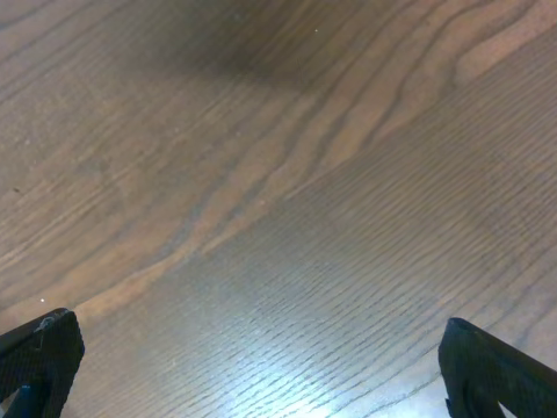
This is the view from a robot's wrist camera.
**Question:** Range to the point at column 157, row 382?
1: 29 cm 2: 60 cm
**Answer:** 1

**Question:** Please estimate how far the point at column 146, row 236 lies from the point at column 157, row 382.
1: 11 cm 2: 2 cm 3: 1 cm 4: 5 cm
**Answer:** 1

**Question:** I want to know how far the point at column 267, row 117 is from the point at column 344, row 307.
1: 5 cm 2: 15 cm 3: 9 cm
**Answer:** 2

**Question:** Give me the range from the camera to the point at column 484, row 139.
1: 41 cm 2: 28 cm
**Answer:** 2

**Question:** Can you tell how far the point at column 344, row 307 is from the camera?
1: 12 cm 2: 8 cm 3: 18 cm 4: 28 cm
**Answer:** 4

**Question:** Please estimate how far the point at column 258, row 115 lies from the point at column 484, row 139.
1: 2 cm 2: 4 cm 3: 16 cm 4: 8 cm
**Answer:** 3

